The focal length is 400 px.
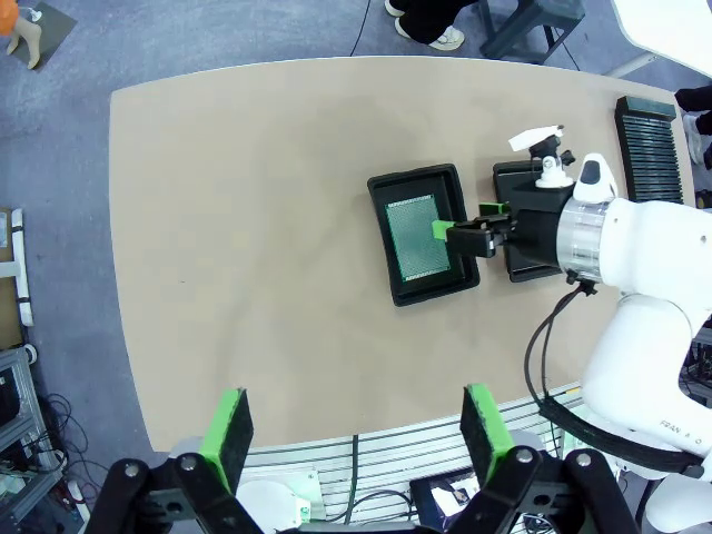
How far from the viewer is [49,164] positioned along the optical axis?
1.27 m

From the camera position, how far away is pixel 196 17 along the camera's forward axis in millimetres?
1315

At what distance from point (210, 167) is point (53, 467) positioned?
160.0cm

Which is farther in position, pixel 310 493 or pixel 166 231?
pixel 310 493

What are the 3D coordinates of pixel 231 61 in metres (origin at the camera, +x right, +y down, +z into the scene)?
(-0.486, -0.818, 1.363)

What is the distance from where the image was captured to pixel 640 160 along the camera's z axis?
64.0cm

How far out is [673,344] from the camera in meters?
0.27

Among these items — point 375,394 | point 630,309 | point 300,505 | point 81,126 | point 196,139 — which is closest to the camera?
point 630,309

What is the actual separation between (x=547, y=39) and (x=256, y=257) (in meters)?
1.76

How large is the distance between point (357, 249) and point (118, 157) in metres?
0.41

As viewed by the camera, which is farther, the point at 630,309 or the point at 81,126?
the point at 81,126

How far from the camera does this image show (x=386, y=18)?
1449 millimetres

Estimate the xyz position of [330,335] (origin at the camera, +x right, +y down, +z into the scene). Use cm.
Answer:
(-3.8, 9.5, 59.4)

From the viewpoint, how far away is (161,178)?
544 mm

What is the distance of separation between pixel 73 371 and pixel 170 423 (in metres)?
1.21

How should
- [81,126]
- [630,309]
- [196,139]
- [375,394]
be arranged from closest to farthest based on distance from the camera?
[630,309] < [196,139] < [375,394] < [81,126]

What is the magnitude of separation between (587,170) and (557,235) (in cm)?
7.9

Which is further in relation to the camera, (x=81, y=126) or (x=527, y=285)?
(x=81, y=126)

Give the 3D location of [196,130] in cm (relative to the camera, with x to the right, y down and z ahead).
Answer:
(-24.2, -21.3, 54.7)

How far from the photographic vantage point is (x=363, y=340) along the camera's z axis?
0.60 metres

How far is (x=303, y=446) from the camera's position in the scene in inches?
28.90

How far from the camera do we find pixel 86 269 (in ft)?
4.39

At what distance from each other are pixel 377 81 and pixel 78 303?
145.0 cm
